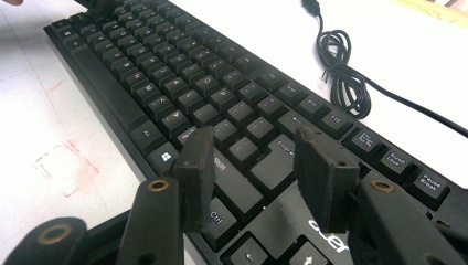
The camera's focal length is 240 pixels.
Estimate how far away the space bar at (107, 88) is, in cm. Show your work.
True span ≈ 1.6 cm
Endpoints: (99, 95), (116, 82)
Span in the image = √((116 - 99)² + (95 - 82)²) = 21 px
Depth = focal length × true span / span in the image = 240 × 1.6 / 21 = 18.3 cm
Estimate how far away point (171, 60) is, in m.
0.199
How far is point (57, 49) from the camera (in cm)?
22.6
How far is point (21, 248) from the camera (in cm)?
5.0
